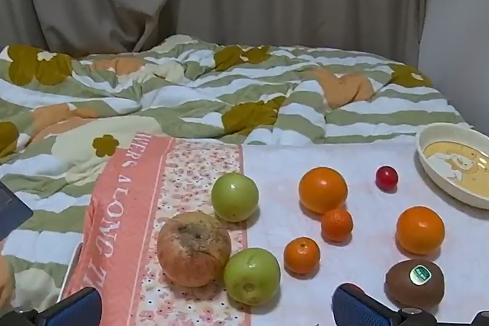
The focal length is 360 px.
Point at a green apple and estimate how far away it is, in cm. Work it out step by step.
Location: (253, 273)
Opposite edges: (226, 288), (279, 264)
Size in the image = √((279 - 226)² + (288 - 264)²) = 58 px
True size ≈ 5.2 cm
Depth = focal length · true size / size in the image = 360 · 5.2 / 58 = 32.3 cm
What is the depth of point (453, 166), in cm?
47.2
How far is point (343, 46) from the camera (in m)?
1.504
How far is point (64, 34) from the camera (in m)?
1.295
